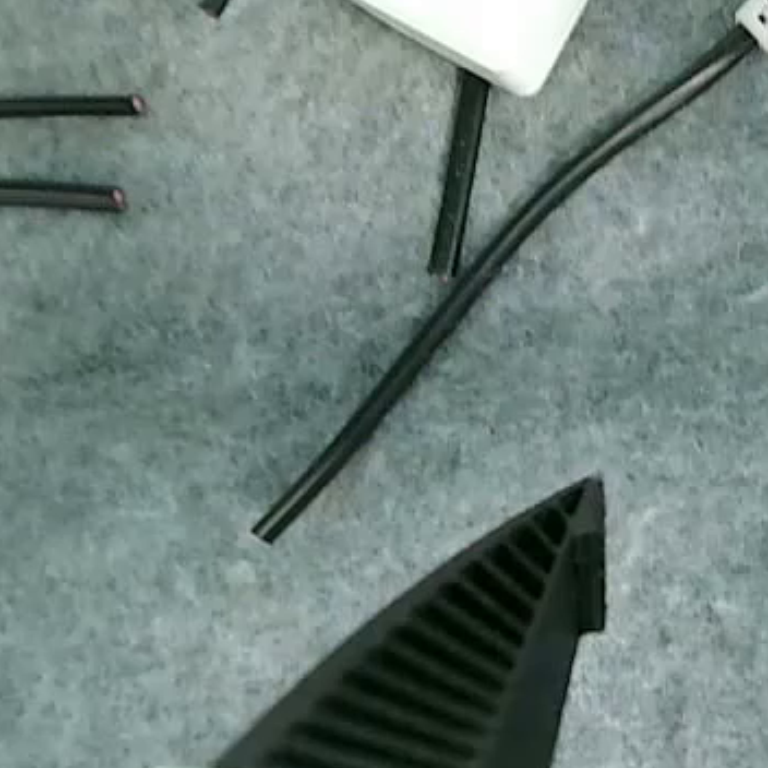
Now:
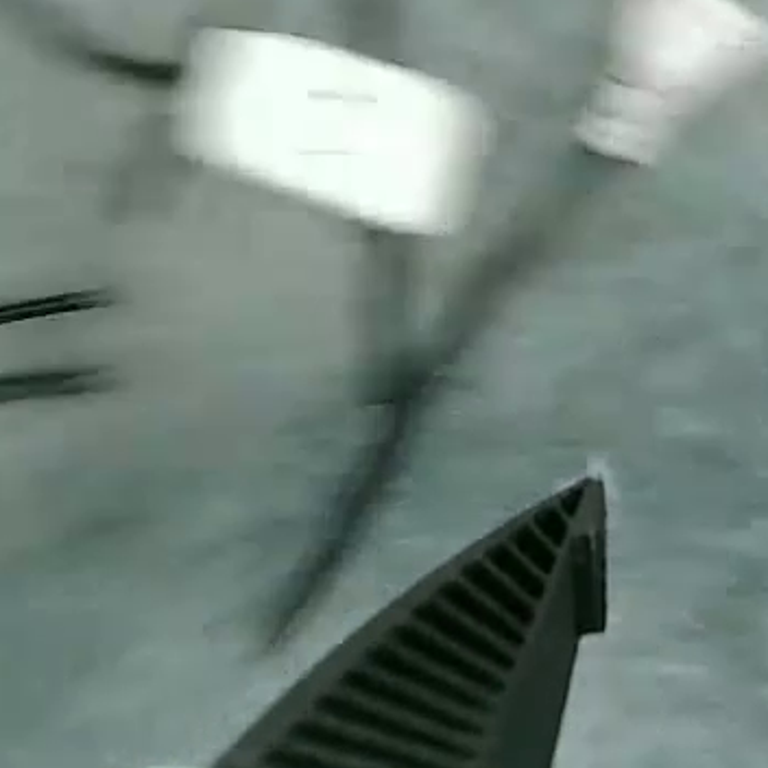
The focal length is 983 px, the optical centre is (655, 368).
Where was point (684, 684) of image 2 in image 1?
[732, 625]
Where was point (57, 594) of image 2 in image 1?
[49, 428]
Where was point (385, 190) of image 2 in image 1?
[490, 31]
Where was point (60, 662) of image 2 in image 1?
[43, 501]
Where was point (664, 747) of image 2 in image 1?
[701, 688]
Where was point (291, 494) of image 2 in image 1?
[327, 357]
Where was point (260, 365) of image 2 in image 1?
[310, 210]
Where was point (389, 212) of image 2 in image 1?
[490, 57]
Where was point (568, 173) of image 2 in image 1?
[688, 49]
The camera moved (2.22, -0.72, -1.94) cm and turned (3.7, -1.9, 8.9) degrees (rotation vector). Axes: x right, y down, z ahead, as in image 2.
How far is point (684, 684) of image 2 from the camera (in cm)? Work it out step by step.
Same point in image 1: (732, 625)
Lens distortion: small
With the camera's turn undone = (732, 625) rotated by (-3.7, 1.9, -8.9) degrees = (811, 677)
Parallax in x = 811 - 684 = 127 px
Pixels from centre = 811 - 655 = 156 px
Depth = (focal length * move right - pixels from centre * move ahead) / parallax = (983 * 2.22 - 156 * (-1.94)) / 127 = (2182.26 - (-302.64)) / 127 = 2484.9 / 127 = 19.6 cm
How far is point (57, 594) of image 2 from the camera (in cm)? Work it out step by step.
Same point in image 1: (49, 428)
Lens distortion: small
With the camera's turn undone = (49, 428) rotated by (-3.7, 1.9, -8.9) degrees = (109, 580)
Parallax in x = 109 - 57 = 52 px
Pixels from centre = 109 - 655 = -546 px
Depth = (focal length * move right - pixels from centre * move ahead) / parallax = (983 * 2.22 - (-546) * (-1.94)) / 52 = (2182.26 - 1059.24) / 52 = 1123.02 / 52 = 21.6 cm
